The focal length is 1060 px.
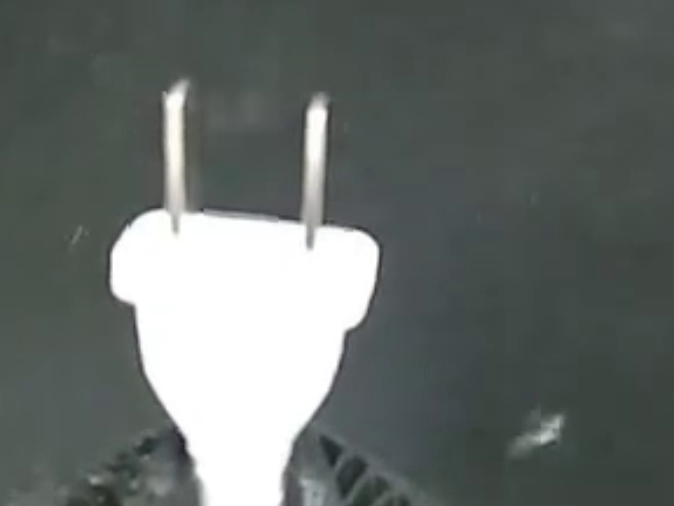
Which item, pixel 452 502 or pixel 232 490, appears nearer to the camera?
pixel 232 490

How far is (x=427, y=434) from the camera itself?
0.870ft

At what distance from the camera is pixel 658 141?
262 millimetres

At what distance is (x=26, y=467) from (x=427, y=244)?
0.349 feet

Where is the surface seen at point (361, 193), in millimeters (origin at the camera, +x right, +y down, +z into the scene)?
(6, -14, 246)

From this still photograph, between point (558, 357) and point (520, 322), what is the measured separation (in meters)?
0.015

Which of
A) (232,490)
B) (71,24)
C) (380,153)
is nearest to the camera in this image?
(232,490)

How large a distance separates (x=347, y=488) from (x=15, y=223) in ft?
0.454

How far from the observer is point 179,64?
0.229 metres

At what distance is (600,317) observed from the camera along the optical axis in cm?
26.9

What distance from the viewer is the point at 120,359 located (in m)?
0.240

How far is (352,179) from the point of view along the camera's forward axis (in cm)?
24.4

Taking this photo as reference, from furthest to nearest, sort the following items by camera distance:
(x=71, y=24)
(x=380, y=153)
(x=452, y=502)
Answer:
(x=452, y=502), (x=380, y=153), (x=71, y=24)

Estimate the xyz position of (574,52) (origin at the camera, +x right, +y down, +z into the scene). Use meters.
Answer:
(0.055, -0.046, 0.251)

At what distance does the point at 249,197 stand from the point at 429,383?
65 mm

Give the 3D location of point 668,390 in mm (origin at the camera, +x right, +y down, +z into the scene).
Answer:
(86, 36, 279)

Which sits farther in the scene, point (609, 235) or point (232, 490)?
point (609, 235)

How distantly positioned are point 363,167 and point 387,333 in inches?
1.62

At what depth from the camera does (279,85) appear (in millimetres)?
235

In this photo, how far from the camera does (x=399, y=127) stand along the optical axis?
24.4cm

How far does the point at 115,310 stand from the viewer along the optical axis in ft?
0.779

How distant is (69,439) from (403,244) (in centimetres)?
9.0

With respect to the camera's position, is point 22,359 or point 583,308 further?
point 583,308
